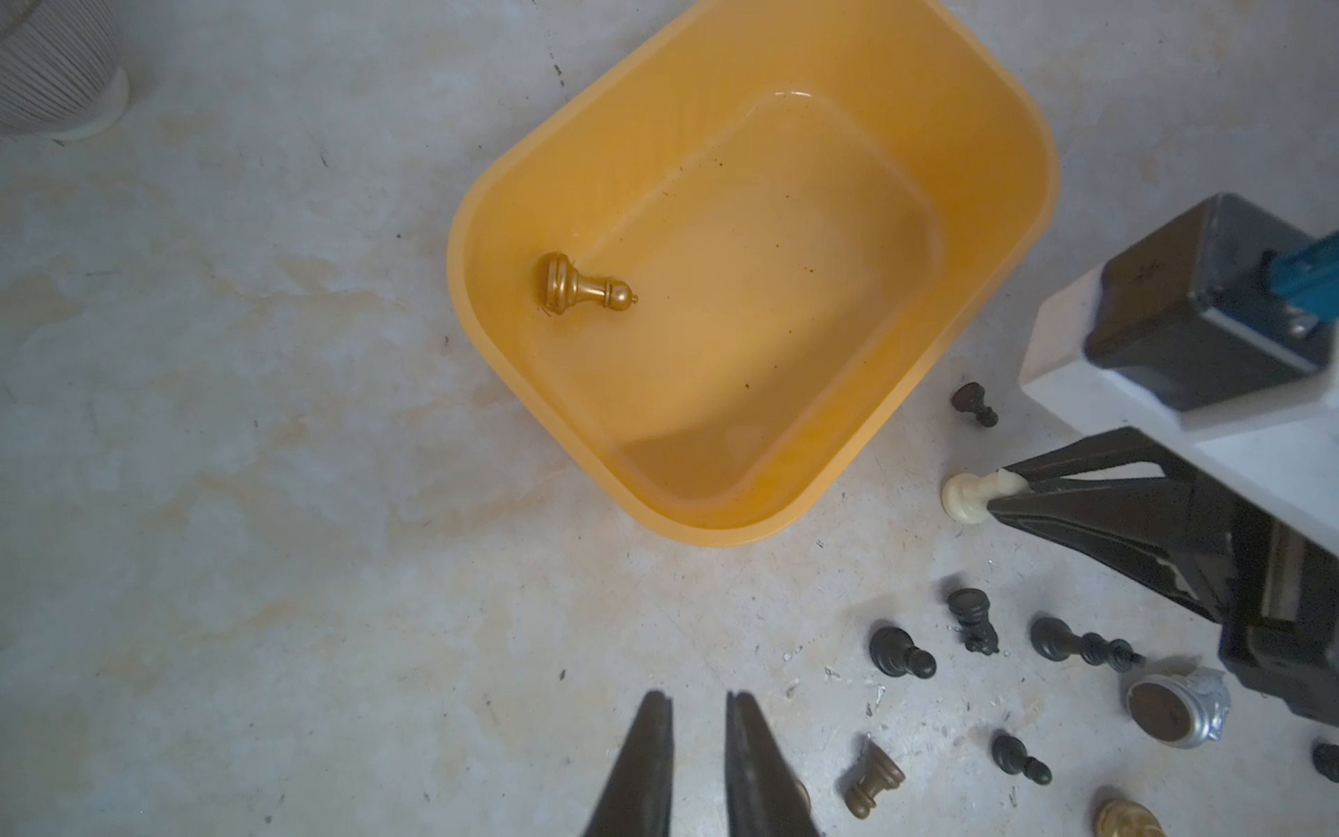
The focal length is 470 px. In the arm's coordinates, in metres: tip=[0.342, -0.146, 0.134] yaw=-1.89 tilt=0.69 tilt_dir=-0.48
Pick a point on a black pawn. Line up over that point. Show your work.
Black pawn: pixel (895, 652)
Going straight down, the gripper lands at: (644, 613)
Error right in the picture ≈ 0.113 m
Error up in the picture ≈ -0.016 m
Picture right, in the arm's axes = (cos(yaw), sin(yaw)) = (cos(-1.89), sin(-1.89)) = (-0.314, -0.949)
Picture up, in the arm's axes = (-sin(yaw), cos(yaw)) = (0.949, -0.314)
Move = error right × picture right + error up × picture up = 0.113 × (-0.314, -0.949) + (-0.016) × (0.949, -0.314) = (-0.051, -0.102) m
New position = tip + move = (0.342, -0.146) + (-0.051, -0.102) = (0.291, -0.248) m
Length of the move = √((-0.051)² + (-0.102)²) = 0.114 m
Already lined up (within 0.02 m)? 0.114 ≥ 0.02, so no
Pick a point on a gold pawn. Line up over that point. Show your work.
Gold pawn: pixel (569, 289)
Going straight down, the gripper lands at: (644, 613)
Error right in the picture ≈ -0.039 m
Error up in the picture ≈ 0.136 m
Picture right, in the arm's axes = (cos(yaw), sin(yaw)) = (cos(-1.89), sin(-1.89)) = (-0.314, -0.949)
Picture up, in the arm's axes = (-sin(yaw), cos(yaw)) = (0.949, -0.314)
Move = error right × picture right + error up × picture up = -0.039 × (-0.314, -0.949) + 0.136 × (0.949, -0.314) = (0.141, -0.006) m
New position = tip + move = (0.342, -0.146) + (0.141, -0.006) = (0.483, -0.152) m
Length of the move = √(0.141² + (-0.006)²) = 0.141 m
Already lined up (within 0.02 m)? 0.141 ≥ 0.02, so no
